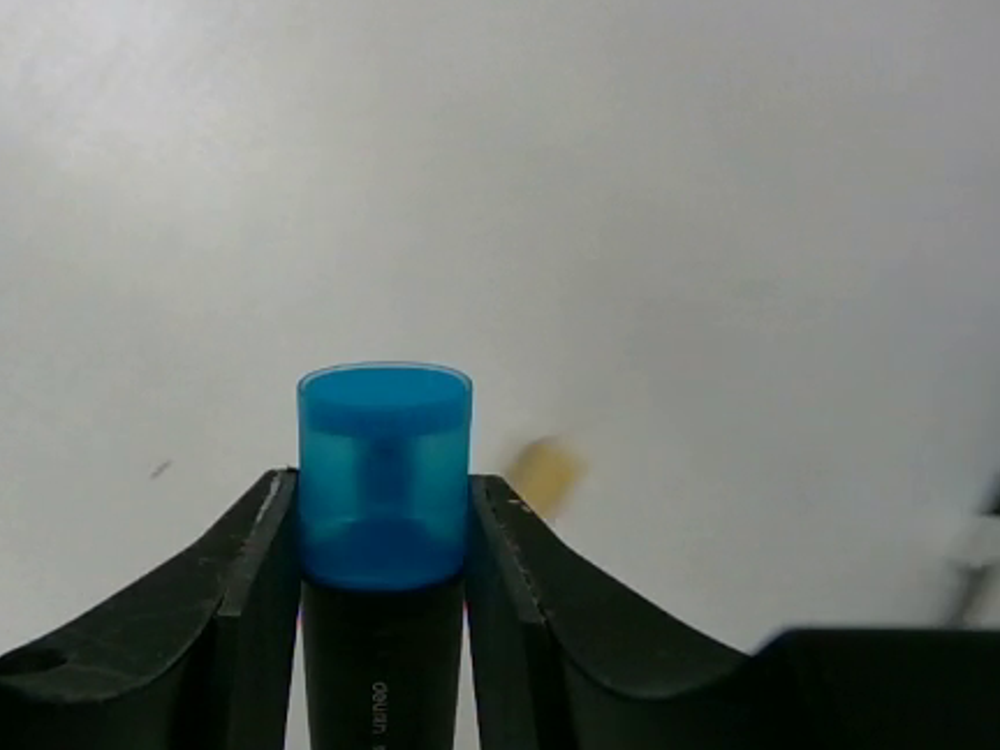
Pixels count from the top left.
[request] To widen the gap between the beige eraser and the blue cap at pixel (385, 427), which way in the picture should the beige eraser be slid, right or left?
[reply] Right
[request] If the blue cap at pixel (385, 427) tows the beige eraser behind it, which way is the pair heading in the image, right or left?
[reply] Left
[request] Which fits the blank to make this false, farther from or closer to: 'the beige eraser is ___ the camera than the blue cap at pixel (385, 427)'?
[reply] Closer to
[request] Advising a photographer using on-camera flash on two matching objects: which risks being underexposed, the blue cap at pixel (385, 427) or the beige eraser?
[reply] The beige eraser
